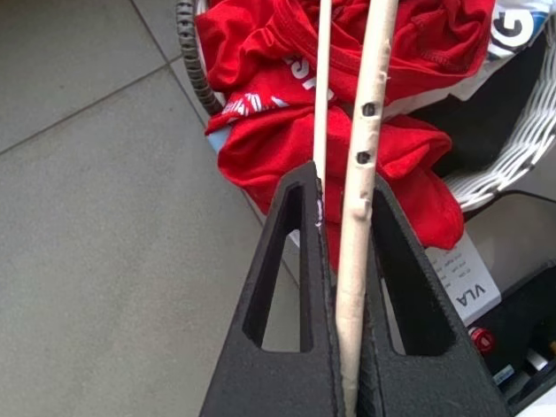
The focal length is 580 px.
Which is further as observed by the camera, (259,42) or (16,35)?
(16,35)

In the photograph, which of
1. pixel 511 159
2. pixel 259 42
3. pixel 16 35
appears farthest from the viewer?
pixel 16 35

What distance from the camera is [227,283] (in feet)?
2.71

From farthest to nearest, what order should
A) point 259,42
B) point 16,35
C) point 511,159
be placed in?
point 16,35
point 511,159
point 259,42

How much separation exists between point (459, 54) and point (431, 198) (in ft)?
0.41

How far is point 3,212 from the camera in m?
0.76

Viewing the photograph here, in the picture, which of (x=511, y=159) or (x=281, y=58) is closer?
(x=281, y=58)

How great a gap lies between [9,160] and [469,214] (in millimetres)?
579

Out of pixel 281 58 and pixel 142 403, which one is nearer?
pixel 281 58

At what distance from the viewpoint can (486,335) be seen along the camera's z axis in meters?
0.63

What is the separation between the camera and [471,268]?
0.62m

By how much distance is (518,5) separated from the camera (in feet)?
1.78

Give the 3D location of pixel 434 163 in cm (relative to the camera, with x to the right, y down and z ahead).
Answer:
(14.0, -4.1, 52.4)

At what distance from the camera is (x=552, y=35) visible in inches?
22.82

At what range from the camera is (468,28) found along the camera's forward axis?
1.621 feet

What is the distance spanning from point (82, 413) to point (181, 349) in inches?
6.02

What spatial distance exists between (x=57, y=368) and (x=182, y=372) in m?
0.17

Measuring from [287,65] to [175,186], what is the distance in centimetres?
40.7

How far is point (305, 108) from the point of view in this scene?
1.426 feet

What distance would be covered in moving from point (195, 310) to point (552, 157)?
61.3 centimetres

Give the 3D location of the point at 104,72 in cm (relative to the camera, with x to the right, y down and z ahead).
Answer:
(-23.5, -18.6, 78.9)

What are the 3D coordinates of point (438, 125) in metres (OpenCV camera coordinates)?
(0.148, -0.078, 0.540)

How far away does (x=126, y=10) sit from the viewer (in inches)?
31.19
